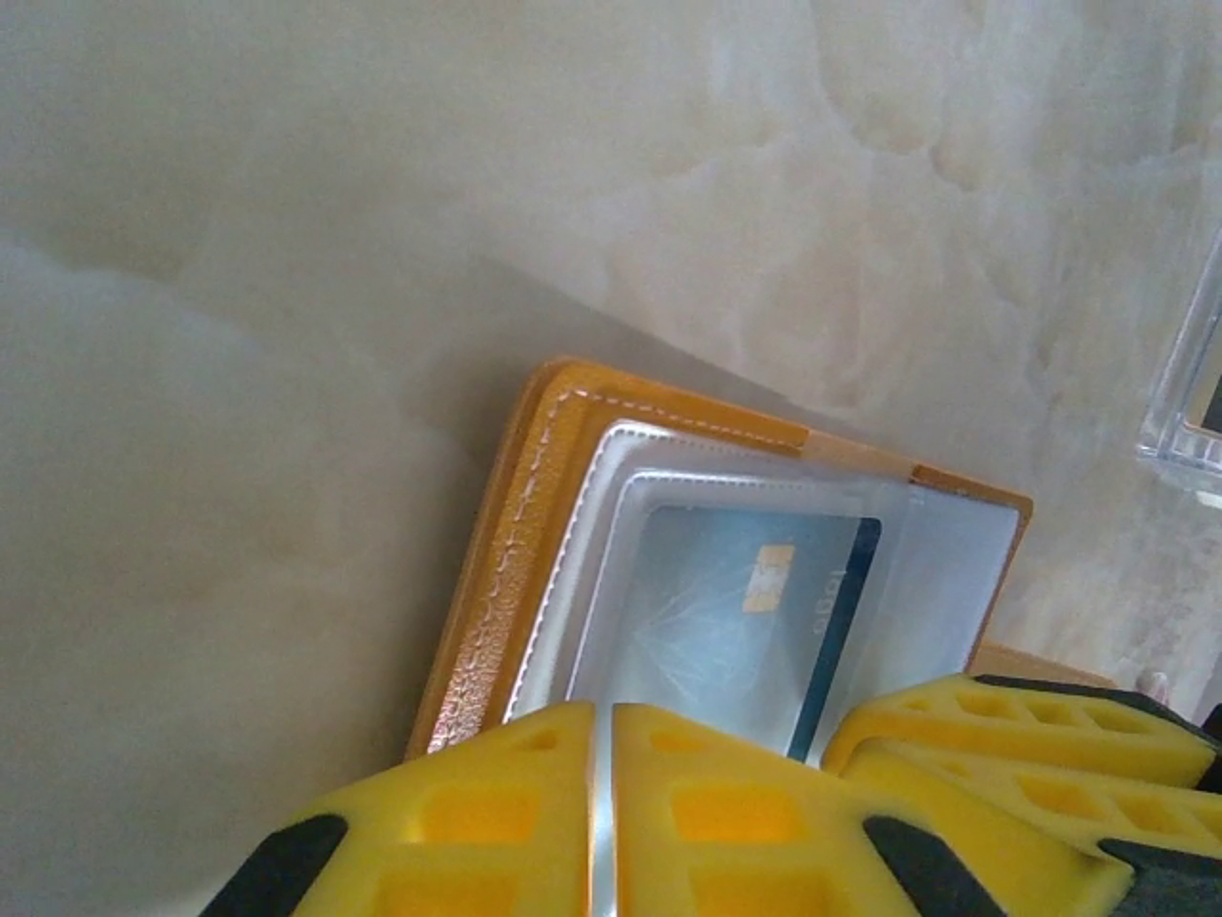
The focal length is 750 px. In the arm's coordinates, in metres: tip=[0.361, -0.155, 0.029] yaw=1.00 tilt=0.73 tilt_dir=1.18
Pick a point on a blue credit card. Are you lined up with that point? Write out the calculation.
Blue credit card: pixel (736, 612)
Spot straight below the gripper: (535, 686)
Gap right in the image ≈ 0.031 m
Gap up in the image ≈ 0.004 m
Image right, in the arm's axes = (cos(yaw), sin(yaw)) = (cos(1.00), sin(1.00)) = (0.540, 0.841)
Image up, in the arm's axes = (-sin(yaw), cos(yaw)) = (-0.841, 0.540)
Move = gap right × image right + gap up × image up = 0.031 × (0.540, 0.841) + 0.004 × (-0.841, 0.540) = (0.013, 0.028) m
Target = tip + move = (0.361, -0.155) + (0.013, 0.028) = (0.374, -0.127) m
Distance to move = √(0.013² + 0.028²) = 0.031 m
Lined up (within 0.02 m)? 0.031 ≥ 0.02, so no
